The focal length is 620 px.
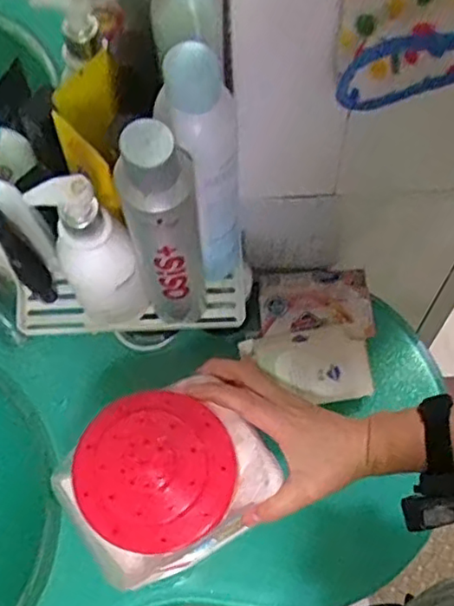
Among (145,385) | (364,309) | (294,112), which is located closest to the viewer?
(294,112)

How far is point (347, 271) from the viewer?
70.7cm

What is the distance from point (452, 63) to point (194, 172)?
0.593 ft

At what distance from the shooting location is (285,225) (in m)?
0.658

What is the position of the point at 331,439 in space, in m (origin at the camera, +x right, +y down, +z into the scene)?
(0.086, 0.112, 0.493)

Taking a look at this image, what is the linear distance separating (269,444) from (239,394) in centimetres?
4.8

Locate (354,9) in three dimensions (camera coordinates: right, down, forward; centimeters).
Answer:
(8.2, -17.6, 43.6)

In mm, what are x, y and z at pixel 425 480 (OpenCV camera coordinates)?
(163, 145, 481)

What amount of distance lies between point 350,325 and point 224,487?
10.95 inches

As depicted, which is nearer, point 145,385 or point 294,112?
point 294,112

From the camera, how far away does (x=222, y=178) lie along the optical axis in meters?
0.506

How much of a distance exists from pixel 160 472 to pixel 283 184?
1.003 ft

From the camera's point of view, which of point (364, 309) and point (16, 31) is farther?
point (16, 31)

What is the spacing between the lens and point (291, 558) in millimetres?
592

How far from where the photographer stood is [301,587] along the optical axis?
58.0 centimetres

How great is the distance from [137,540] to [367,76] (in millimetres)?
369

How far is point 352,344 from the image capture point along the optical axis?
0.650m

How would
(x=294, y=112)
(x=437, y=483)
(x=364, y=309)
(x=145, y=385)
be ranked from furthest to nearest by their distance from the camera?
1. (x=145, y=385)
2. (x=364, y=309)
3. (x=294, y=112)
4. (x=437, y=483)

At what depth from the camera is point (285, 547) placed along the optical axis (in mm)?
597

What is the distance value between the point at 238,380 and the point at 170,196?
0.505 ft

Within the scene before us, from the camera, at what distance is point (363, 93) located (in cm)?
50.0

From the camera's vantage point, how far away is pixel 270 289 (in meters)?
0.698
